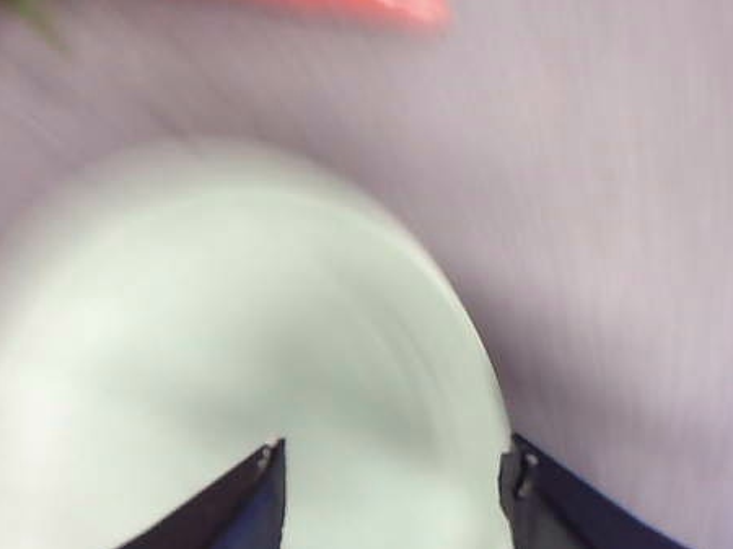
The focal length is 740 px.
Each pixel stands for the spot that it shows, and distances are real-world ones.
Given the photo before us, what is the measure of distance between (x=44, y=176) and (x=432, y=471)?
7.85 inches

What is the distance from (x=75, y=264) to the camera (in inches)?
11.64

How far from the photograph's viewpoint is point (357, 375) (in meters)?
0.246

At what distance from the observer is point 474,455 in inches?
8.86

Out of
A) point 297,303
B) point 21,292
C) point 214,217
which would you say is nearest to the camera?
point 297,303

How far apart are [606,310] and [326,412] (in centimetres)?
9.7

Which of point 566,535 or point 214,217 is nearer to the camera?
point 566,535

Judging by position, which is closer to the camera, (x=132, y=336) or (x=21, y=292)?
(x=132, y=336)

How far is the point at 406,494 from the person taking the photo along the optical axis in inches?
9.19

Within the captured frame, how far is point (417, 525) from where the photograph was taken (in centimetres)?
23.1

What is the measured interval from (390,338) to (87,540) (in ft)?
0.452

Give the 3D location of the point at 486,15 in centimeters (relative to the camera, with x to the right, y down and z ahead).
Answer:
(4.1, -8.7, 25.4)

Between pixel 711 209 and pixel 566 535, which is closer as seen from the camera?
pixel 566 535

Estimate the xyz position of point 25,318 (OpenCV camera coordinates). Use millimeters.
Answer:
(-135, 18, 301)

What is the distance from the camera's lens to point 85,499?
276 mm

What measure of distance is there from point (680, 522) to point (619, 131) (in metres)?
0.120

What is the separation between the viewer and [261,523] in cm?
9.7

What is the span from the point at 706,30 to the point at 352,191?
123 millimetres

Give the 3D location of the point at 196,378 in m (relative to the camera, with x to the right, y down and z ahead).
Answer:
(-0.061, 0.038, 0.269)

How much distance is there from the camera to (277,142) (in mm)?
275

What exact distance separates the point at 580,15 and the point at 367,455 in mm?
159

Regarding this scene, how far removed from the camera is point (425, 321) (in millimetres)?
233

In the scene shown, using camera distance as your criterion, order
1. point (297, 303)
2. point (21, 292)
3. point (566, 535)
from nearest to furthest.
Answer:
point (566, 535), point (297, 303), point (21, 292)
